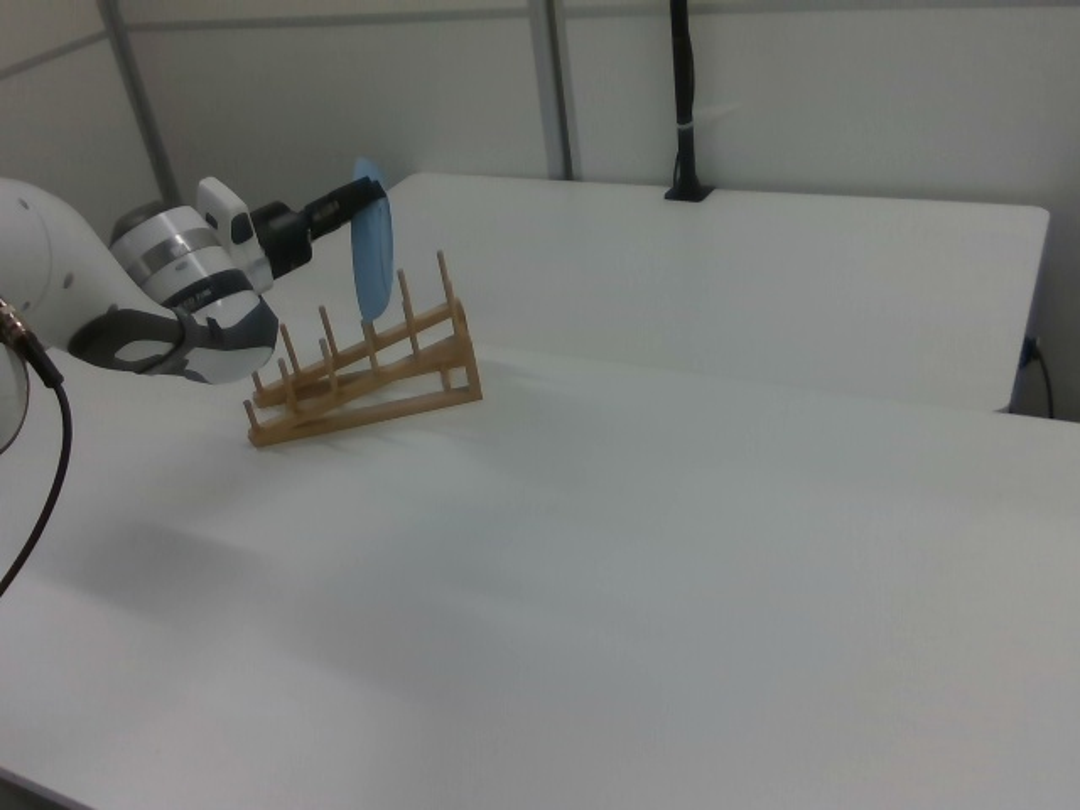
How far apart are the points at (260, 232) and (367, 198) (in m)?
0.140
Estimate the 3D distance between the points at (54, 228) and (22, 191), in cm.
3.2
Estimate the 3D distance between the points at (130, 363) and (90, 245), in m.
0.117
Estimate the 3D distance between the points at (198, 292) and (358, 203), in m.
0.254
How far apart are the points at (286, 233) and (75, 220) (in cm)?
34.1
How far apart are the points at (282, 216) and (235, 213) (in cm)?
7.5
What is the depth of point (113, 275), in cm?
79.7
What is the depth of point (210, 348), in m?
0.918
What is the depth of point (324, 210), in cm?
111.6
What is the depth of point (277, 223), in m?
1.100
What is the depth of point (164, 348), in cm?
86.5
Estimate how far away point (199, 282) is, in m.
0.950
